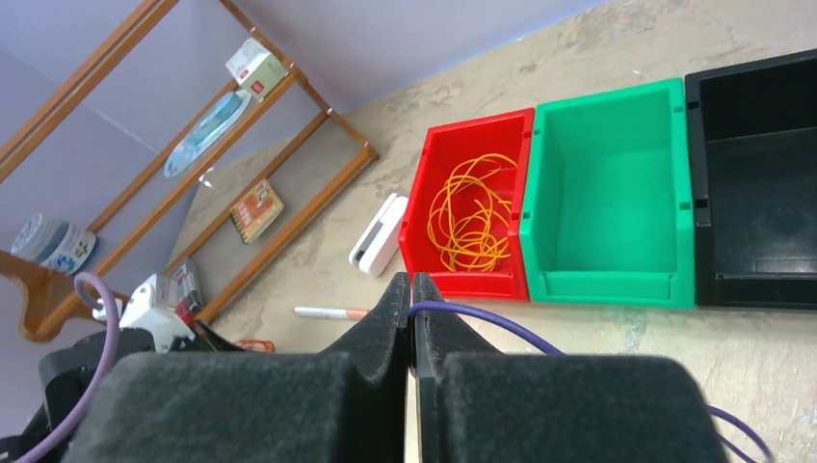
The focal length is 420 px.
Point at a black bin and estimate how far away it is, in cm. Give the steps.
Location: (752, 98)
Edge pixels: (751, 63), (751, 305)
Size in the image = 305 - 63 = 242 px
Real size ≈ 18.0 cm
Depth = focal length · real size / size in the image = 420 · 18.0 / 242 = 31.2 cm
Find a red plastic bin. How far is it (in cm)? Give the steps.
Location: (497, 134)
Edge pixels: (463, 297), (468, 120)
Size in the image = √((468 - 463)² + (297 - 120)²) = 177 px
Real size ≈ 18.2 cm
Depth = focal length · real size / size in the image = 420 · 18.2 / 177 = 43.2 cm
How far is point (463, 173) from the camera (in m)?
0.469
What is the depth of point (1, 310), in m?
0.607
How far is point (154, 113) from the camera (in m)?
0.765
